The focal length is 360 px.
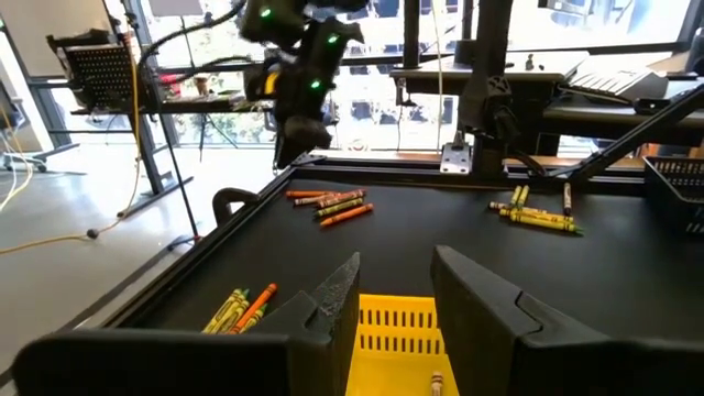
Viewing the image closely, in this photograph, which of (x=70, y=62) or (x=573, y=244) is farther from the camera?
(x=70, y=62)

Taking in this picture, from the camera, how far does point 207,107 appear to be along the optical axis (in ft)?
6.387

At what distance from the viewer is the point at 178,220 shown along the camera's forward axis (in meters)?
2.388

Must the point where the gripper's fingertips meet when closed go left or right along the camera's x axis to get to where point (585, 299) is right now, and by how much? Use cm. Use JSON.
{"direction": "right", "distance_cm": 22.5}

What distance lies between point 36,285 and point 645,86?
2.664m

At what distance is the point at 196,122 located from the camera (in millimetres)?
3589

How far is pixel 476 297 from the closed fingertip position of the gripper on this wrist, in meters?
0.041

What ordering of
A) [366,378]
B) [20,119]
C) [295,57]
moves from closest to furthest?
[366,378]
[295,57]
[20,119]

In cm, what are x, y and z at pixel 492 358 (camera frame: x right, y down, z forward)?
(2.5, 2.9, 6.5)

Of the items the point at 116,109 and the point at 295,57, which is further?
the point at 116,109

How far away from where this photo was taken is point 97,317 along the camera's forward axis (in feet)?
5.224

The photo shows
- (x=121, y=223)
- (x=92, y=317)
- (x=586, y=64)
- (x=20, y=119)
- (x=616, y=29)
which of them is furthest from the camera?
(x=20, y=119)

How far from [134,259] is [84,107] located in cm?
98.9

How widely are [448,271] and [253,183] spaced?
2961 millimetres

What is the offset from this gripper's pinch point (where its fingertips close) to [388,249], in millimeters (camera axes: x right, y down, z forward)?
(33, 43, 352)

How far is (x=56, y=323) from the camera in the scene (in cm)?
156.5

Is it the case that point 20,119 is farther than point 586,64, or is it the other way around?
point 20,119

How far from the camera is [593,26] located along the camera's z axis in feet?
9.217

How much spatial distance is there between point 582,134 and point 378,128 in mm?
2647

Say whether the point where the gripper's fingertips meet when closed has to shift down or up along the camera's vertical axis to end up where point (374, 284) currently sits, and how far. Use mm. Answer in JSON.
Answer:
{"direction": "down", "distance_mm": 74}

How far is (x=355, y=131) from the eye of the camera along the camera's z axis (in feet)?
11.289

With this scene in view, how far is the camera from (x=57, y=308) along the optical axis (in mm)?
1656

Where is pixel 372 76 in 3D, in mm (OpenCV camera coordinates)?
(153, -1129, 3211)

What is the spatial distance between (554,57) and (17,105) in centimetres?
447.4

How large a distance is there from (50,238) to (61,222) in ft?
0.776

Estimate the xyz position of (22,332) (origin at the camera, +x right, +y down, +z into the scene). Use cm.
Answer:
(-143.9, 56.8, 152.5)

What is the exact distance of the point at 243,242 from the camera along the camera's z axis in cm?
49.3
